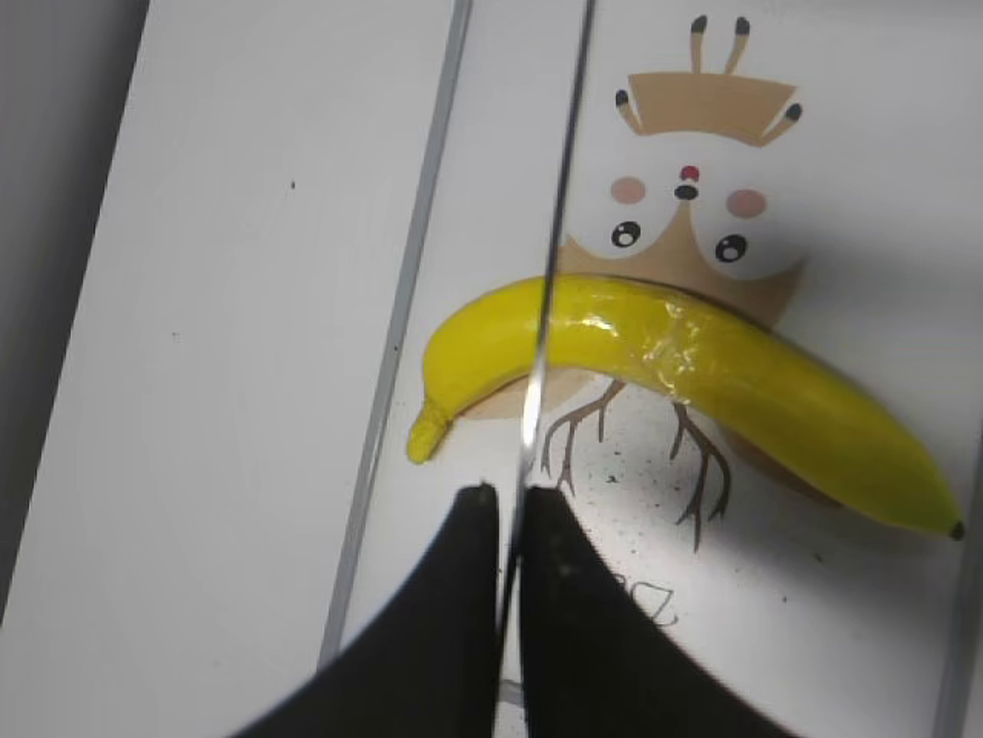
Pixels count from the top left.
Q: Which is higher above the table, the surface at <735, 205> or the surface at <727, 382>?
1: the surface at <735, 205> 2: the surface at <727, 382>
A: 2
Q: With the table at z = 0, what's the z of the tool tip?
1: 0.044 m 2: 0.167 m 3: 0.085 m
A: 2
